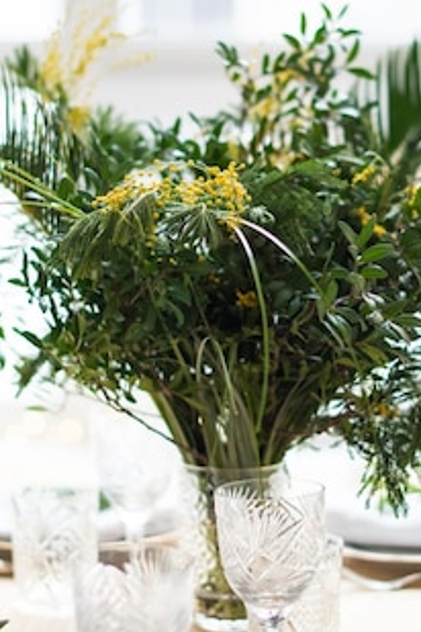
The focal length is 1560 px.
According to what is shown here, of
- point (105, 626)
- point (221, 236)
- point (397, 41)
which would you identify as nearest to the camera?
point (105, 626)

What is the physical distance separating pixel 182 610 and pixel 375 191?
0.55m

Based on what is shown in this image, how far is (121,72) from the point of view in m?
2.70

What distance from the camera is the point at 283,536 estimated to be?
1275 mm

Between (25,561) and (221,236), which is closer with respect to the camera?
(221,236)

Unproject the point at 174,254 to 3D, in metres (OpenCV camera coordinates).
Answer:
(-0.03, -0.05, 1.35)

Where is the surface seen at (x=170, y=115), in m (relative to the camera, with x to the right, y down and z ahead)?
(-0.07, -0.35, 2.71)

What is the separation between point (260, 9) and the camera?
2.68m

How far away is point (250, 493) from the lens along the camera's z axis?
4.32 ft

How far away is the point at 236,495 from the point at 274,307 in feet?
0.60

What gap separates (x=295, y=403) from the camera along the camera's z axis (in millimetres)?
1474

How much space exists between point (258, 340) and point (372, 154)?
25 centimetres

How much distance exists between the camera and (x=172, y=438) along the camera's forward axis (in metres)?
1.54

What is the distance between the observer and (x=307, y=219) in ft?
4.57

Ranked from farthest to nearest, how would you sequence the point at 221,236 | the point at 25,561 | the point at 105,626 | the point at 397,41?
1. the point at 397,41
2. the point at 25,561
3. the point at 221,236
4. the point at 105,626

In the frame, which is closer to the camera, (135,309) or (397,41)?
(135,309)

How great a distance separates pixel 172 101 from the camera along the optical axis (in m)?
2.69

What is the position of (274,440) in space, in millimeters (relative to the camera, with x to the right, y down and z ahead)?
(62, 119, 1497)

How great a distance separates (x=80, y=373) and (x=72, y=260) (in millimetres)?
168

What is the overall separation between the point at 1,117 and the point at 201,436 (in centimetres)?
38

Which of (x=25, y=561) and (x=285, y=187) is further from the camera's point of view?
(x=25, y=561)

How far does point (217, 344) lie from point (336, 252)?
14 cm

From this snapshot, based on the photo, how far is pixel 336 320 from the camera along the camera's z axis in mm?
1308
